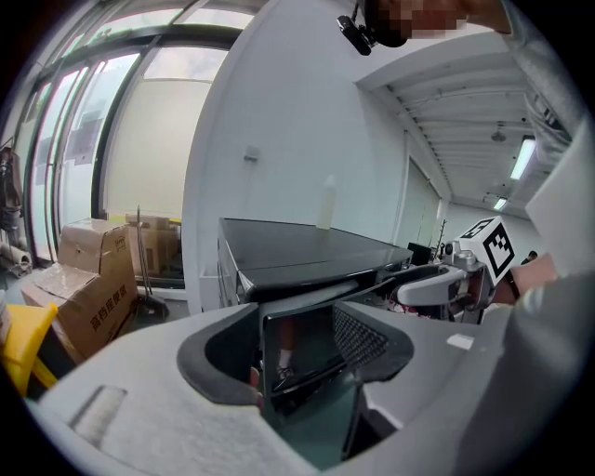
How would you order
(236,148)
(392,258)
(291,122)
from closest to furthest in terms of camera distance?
(392,258) → (236,148) → (291,122)

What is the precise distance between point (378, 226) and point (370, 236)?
193 millimetres

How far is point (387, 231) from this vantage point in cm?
171.2

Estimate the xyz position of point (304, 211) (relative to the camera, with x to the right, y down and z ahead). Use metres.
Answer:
(0.056, -0.203, 1.043)

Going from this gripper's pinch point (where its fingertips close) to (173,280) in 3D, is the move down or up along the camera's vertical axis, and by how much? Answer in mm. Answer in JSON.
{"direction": "down", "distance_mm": 333}

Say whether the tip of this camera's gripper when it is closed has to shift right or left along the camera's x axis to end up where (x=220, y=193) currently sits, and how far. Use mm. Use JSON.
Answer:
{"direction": "left", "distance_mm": 468}

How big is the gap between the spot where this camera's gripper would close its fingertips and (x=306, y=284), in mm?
23

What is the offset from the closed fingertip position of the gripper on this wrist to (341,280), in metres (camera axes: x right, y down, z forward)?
(0.040, -0.008, 0.033)

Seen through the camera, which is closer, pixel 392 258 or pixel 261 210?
pixel 392 258

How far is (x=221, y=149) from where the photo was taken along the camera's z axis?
69.7 centimetres

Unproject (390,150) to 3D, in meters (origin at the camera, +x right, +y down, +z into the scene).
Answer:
(1.175, -1.106, 1.390)

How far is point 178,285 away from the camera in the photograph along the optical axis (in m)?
1.026

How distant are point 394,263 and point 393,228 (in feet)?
6.591

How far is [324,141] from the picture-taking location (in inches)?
38.14

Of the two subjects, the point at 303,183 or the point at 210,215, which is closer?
the point at 210,215

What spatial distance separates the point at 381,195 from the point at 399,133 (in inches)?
42.06

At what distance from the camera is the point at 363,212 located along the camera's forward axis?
136.5 cm

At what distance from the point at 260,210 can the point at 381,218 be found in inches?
56.92

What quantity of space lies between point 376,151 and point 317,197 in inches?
38.58

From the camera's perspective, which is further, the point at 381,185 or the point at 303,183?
the point at 381,185

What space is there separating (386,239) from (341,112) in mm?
1611

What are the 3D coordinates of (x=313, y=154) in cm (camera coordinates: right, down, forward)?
(12.6, -62.8, 95.7)

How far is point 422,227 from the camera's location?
2.822 meters

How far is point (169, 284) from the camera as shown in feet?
3.216

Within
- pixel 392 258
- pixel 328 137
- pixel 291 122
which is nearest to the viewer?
pixel 392 258

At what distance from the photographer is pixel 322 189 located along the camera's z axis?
3.492 ft

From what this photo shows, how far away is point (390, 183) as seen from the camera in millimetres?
1515
